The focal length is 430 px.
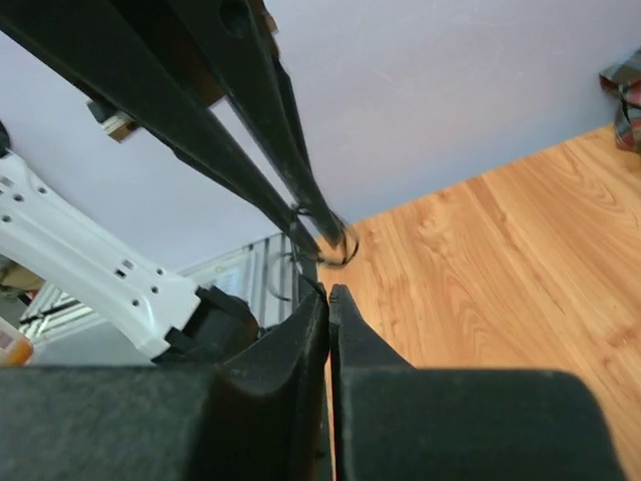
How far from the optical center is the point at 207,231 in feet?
2.365

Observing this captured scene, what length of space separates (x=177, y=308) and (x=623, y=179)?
519mm

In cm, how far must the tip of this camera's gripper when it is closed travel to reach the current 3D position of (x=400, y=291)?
38.1

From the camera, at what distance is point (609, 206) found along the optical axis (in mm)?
474

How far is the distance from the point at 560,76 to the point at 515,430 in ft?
2.271

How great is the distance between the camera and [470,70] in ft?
1.901

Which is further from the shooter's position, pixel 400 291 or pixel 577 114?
pixel 577 114

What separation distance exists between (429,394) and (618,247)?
50.2 cm

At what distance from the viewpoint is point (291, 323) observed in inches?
4.16

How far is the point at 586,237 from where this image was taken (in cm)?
45.6

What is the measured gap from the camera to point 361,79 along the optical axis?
0.582 metres

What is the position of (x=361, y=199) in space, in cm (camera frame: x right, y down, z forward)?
(6.6, -6.5, 69.1)

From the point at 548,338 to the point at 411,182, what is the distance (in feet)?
1.136

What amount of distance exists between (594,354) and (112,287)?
0.412m

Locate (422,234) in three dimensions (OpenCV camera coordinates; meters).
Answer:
(0.138, -0.008, 0.575)

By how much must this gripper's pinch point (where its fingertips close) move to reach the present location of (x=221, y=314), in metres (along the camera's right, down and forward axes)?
(-0.092, 0.048, 0.247)

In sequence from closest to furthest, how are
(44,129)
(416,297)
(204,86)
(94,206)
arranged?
1. (204,86)
2. (416,297)
3. (44,129)
4. (94,206)

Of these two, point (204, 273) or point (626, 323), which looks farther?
point (204, 273)

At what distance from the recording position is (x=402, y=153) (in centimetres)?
64.7

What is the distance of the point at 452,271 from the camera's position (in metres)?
0.504

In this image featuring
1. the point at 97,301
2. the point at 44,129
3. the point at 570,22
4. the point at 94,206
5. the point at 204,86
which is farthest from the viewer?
the point at 94,206

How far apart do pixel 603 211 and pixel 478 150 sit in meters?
0.221

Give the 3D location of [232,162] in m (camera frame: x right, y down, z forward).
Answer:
(-0.027, -0.024, 0.135)

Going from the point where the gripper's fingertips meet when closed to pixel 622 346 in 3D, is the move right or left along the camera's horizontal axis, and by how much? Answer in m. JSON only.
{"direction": "right", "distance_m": 0.258}

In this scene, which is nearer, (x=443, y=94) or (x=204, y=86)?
(x=204, y=86)

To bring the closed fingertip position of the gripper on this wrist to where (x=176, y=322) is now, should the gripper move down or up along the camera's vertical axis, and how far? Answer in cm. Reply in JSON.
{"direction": "down", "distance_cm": 5.0}

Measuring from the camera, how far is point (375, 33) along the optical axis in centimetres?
54.9
